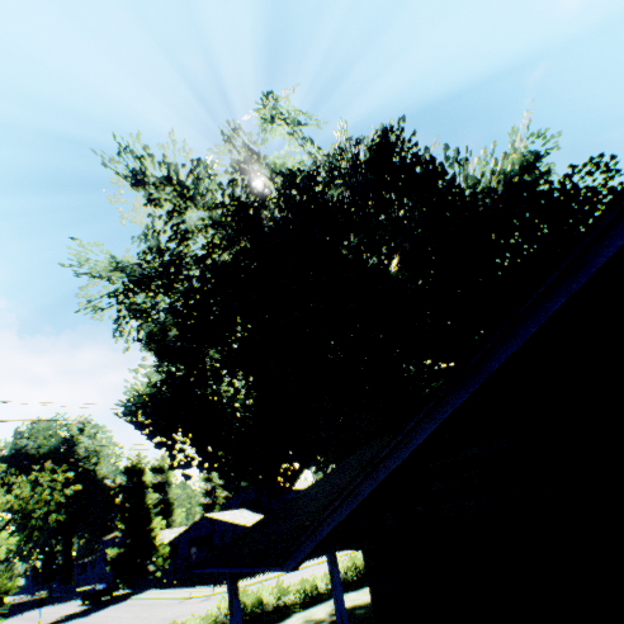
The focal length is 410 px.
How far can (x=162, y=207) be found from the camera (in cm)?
2009

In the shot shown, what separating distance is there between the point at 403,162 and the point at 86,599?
178 feet

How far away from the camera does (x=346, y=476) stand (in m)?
8.97

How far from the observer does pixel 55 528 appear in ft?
259

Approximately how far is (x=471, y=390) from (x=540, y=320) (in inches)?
30.0

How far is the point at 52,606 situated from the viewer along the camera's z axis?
4814cm

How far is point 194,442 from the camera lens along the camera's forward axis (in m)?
15.9

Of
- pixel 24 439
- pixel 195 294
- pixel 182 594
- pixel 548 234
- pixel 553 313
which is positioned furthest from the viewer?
pixel 24 439

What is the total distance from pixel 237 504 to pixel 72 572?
42.2 m

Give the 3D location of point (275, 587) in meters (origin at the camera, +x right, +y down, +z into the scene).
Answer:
(-1.77, 13.95, 19.47)

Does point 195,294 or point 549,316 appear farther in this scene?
point 195,294

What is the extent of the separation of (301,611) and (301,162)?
21881 millimetres

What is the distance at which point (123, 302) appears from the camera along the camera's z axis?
17.1m

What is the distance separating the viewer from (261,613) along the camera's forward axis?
17.8 m

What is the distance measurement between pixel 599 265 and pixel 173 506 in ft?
288

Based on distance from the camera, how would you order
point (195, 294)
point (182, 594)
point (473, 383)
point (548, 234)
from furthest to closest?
point (182, 594)
point (548, 234)
point (195, 294)
point (473, 383)

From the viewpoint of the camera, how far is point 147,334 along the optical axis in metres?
19.5

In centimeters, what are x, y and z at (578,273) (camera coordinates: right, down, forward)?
(174, -25, 254)

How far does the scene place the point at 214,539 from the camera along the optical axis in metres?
45.4

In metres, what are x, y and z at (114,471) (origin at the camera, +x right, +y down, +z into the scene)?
(-37.01, 30.39, 77.15)

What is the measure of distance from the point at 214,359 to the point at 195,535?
129 ft

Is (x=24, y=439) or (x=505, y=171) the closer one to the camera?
(x=505, y=171)

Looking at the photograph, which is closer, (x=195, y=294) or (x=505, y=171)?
(x=195, y=294)
